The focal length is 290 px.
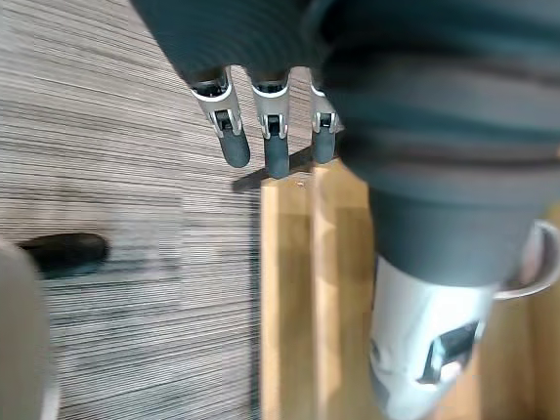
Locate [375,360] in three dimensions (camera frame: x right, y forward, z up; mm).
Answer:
(34, 101, -53)

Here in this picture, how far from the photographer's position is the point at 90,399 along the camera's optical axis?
1.609 ft

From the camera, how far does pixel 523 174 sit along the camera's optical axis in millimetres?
50

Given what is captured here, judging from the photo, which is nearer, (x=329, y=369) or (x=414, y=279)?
(x=414, y=279)

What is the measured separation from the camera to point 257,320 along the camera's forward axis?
65.9cm

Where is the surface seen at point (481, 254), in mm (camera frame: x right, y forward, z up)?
(42, 60, -9)

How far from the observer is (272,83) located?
0.109 meters

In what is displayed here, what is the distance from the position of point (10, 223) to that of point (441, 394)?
1.898 feet

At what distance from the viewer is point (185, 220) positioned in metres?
0.587

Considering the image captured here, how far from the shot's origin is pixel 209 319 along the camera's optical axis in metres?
0.602

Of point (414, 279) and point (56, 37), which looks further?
point (56, 37)

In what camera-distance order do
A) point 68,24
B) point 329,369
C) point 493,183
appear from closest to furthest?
point 493,183
point 329,369
point 68,24

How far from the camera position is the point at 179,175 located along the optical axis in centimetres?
58.6

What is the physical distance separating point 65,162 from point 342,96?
566 millimetres

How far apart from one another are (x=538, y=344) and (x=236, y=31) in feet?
1.534

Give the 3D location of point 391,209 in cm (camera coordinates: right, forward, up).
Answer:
(2.6, 6.7, 0.0)

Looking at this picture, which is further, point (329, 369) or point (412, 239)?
point (329, 369)

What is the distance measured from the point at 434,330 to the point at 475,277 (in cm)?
1.9

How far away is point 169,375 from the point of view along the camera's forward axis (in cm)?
55.7

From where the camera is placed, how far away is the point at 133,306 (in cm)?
53.2

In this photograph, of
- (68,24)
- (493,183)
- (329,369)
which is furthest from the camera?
(68,24)

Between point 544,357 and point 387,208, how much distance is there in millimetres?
433

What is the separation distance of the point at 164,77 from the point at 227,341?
545 millimetres
